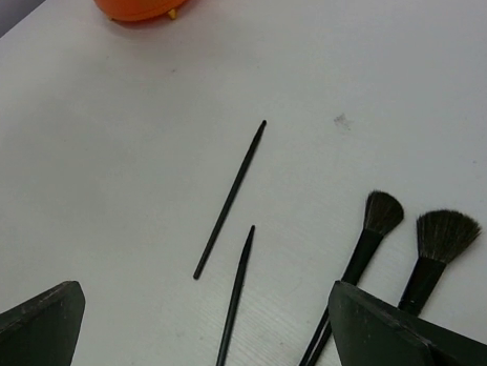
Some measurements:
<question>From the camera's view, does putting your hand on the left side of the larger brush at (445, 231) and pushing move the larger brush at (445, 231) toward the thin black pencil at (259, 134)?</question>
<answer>no</answer>
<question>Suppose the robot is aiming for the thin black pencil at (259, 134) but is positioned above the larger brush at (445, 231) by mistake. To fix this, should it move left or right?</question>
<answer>left</answer>
